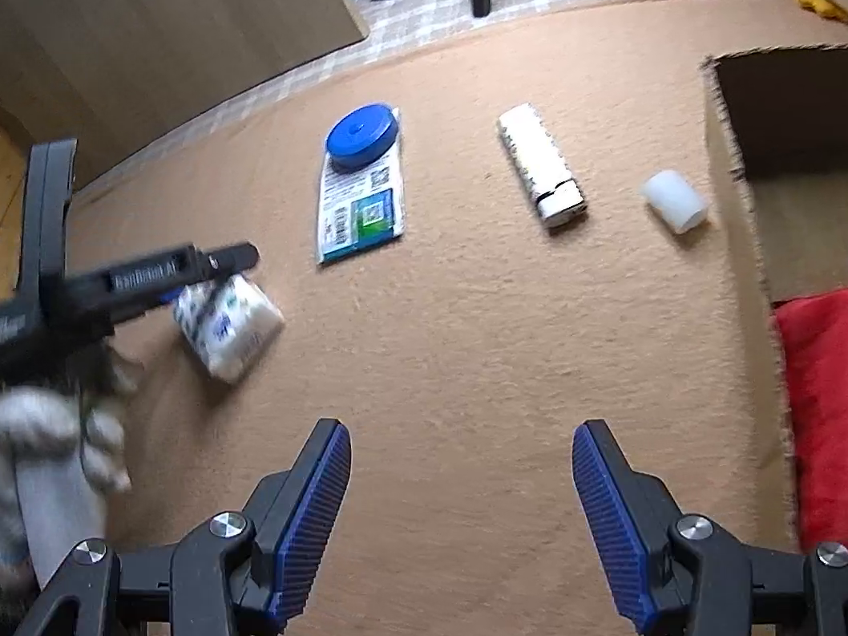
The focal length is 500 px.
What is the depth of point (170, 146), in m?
0.491
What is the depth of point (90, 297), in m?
0.185
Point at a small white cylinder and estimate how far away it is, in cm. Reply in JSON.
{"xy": [676, 201], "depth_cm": 20.8}
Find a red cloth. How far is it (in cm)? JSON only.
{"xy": [830, 412], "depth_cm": 12.2}
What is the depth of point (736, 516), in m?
0.157
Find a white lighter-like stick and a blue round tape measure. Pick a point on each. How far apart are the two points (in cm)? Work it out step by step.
White lighter-like stick: pixel (542, 176), depth ≈ 24.6 cm
Blue round tape measure: pixel (363, 135), depth ≈ 30.0 cm
Offset in the image plane ≈ 11.2 cm
Depth offset = 30.0 − 24.6 = 5.4 cm
Total distance = √(offset in the image plane² + depth offset²) = √(11.2² + 5.4²) = 12.4 cm
